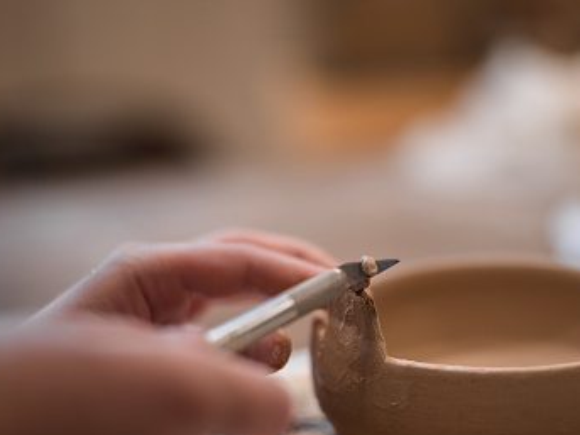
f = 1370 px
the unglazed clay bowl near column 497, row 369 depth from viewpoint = 46.2 cm.
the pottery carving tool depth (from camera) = 46.8 cm.
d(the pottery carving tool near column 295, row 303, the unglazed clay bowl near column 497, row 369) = 7.2 cm.
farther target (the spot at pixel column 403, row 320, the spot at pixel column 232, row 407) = The spot at pixel column 403, row 320.
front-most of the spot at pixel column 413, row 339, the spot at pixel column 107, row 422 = The spot at pixel column 107, row 422.
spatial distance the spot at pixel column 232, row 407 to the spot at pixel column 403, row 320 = 17.3 cm.
